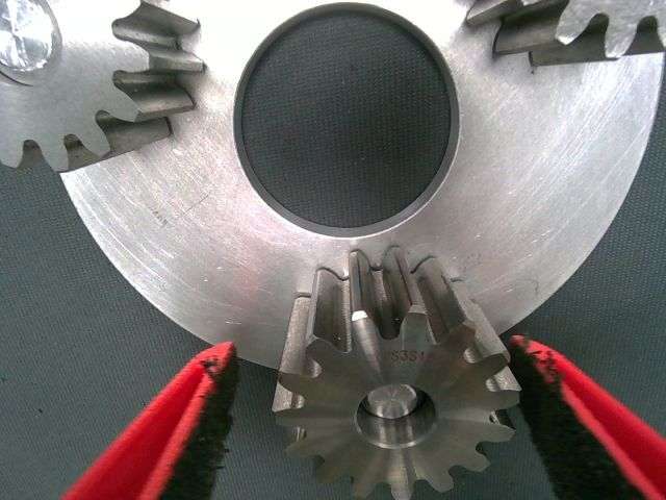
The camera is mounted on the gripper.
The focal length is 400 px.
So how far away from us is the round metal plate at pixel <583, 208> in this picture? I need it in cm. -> 10 cm or so.
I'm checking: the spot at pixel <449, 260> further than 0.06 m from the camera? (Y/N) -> Y.
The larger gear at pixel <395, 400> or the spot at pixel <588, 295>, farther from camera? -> The spot at pixel <588, 295> is the farther one.
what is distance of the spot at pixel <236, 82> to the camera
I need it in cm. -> 9 cm, roughly.
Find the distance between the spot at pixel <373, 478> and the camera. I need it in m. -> Roughly 0.09 m.
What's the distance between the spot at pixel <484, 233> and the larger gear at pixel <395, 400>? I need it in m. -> Just about 0.04 m.
